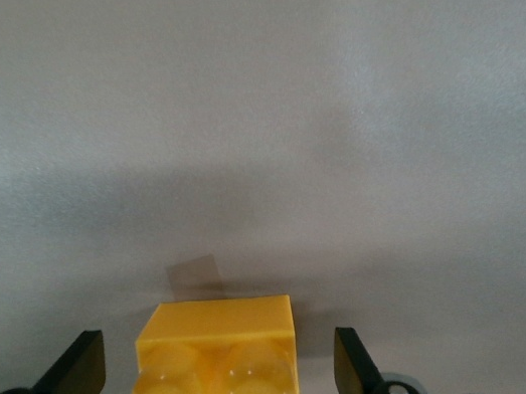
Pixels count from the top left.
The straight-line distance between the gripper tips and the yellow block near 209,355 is 11 mm.
